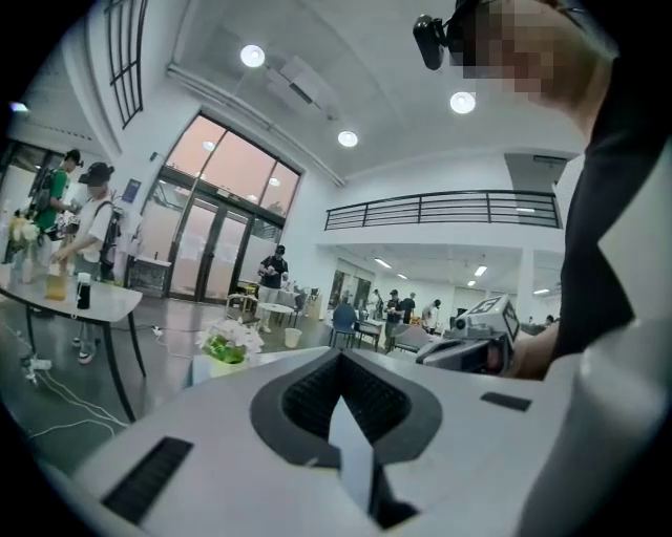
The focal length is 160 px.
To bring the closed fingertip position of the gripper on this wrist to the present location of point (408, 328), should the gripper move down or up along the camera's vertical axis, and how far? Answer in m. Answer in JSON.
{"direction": "down", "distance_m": 0.754}

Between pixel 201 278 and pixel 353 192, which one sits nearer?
pixel 201 278

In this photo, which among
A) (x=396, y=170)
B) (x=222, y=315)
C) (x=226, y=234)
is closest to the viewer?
(x=222, y=315)

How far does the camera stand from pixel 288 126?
337.7cm

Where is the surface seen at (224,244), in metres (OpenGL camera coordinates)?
(-2.741, 0.609, -3.349)

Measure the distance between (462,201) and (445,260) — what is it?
1.610 meters

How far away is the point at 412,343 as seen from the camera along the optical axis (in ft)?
6.104

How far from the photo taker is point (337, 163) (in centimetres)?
467.5

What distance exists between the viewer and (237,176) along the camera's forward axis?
335.5cm

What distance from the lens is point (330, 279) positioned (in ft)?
18.946

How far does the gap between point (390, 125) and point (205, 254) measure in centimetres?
541.5

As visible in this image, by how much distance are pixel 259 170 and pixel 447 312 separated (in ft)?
25.032

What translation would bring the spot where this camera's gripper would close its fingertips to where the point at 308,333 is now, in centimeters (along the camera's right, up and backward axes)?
(-67.8, -137.1, -331.5)

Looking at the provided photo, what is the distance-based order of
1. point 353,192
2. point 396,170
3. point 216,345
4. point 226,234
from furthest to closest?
point 353,192 > point 396,170 > point 226,234 > point 216,345

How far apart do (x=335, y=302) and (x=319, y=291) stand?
37.99 inches

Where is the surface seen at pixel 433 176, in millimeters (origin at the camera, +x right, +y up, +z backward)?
(2427, 2390, -3370)

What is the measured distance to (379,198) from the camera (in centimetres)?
422.3

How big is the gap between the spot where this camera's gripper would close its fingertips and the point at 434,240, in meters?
3.568

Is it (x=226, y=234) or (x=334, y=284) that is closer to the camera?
(x=226, y=234)

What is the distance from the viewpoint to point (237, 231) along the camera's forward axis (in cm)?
356.9

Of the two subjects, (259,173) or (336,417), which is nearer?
(336,417)

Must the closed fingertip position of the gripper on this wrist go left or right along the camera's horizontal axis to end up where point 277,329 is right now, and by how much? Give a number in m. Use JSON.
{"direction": "left", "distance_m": 1.210}

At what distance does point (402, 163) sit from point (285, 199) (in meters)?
3.652

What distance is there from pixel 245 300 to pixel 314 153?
460.5cm

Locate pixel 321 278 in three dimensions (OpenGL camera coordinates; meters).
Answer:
(-0.555, -0.293, -5.474)

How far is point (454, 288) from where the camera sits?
5194mm

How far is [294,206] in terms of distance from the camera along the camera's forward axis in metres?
4.428
